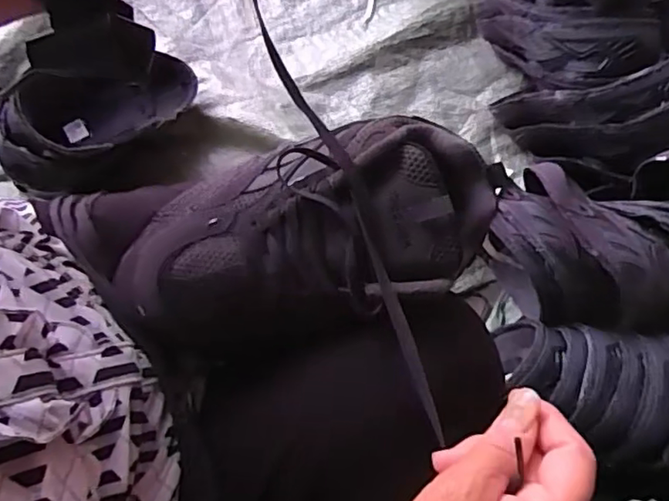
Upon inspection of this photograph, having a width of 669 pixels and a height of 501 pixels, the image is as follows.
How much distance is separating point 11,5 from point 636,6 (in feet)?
2.07

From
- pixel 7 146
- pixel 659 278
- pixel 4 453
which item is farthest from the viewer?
pixel 7 146

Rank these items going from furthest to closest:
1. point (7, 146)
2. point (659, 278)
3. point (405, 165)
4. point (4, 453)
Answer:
point (7, 146)
point (659, 278)
point (405, 165)
point (4, 453)

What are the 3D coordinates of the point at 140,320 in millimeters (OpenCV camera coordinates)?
(-126, 45, 379)

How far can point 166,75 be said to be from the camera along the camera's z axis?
2.679ft

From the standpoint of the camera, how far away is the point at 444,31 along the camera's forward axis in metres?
0.86

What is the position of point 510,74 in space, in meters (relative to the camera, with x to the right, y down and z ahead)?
(0.256, -0.256, 0.843)

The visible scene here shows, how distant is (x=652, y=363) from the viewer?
0.63 metres

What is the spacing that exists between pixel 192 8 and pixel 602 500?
0.88 metres

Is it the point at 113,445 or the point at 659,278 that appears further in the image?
the point at 659,278

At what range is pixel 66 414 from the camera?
0.26 m

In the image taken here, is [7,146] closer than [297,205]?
No

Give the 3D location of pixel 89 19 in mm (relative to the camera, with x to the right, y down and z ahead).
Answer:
(-134, -126, 320)

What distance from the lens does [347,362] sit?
0.37 metres

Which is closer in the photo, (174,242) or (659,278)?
(174,242)

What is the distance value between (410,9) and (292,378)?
675 mm

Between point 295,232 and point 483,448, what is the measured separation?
16.6 cm

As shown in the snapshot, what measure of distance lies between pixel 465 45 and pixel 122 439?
749mm

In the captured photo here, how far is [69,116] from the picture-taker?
811mm

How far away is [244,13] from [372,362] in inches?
27.59

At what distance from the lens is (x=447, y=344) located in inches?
14.64

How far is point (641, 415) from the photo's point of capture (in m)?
0.61

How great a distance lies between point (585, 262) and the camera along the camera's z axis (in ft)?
2.10
